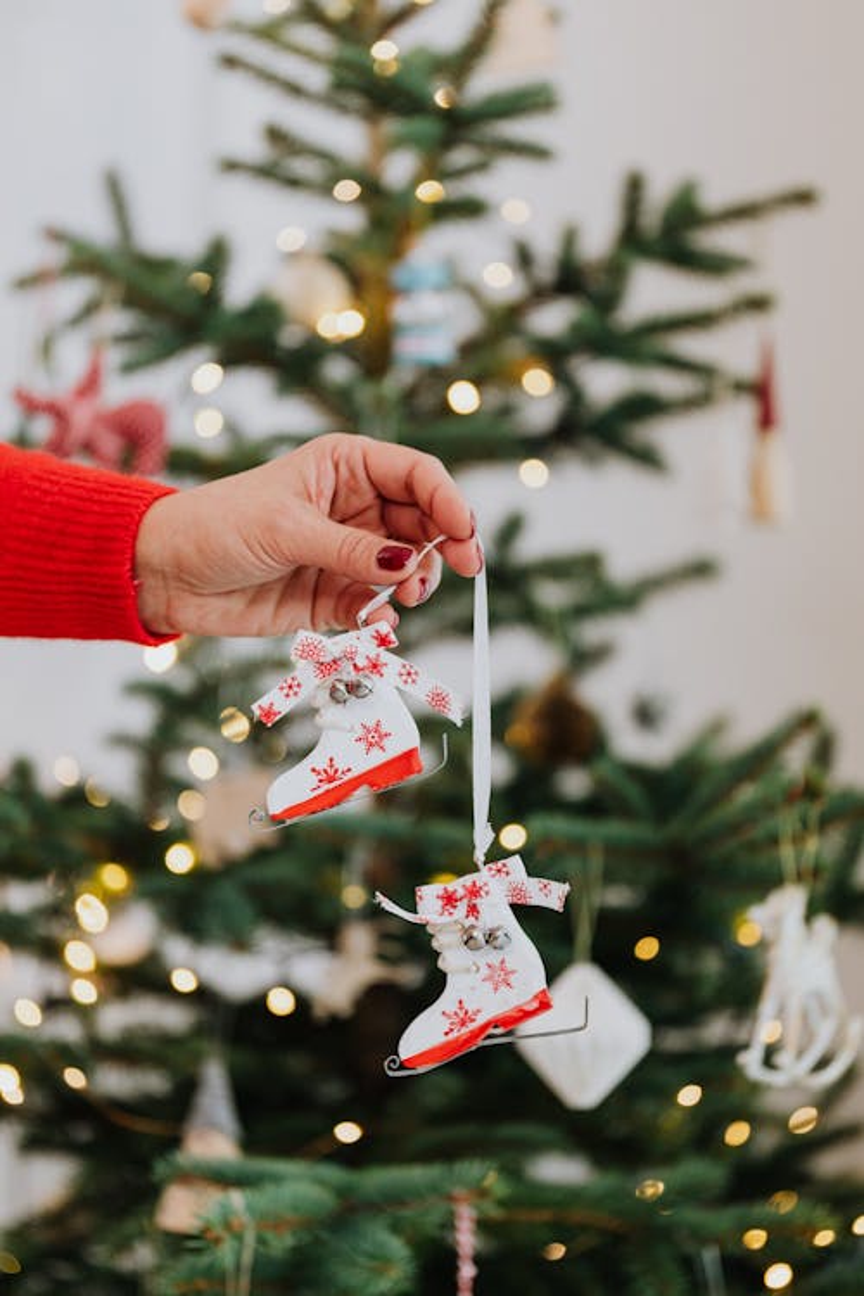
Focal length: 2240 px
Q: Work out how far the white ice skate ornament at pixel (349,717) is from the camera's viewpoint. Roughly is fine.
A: 81cm
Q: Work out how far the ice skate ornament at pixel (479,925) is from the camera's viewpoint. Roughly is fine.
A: 80cm
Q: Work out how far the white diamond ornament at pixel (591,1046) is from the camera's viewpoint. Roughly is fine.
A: 108cm
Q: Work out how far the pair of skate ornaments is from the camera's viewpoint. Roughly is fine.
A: 80cm
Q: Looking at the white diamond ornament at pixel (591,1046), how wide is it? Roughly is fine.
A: 7cm
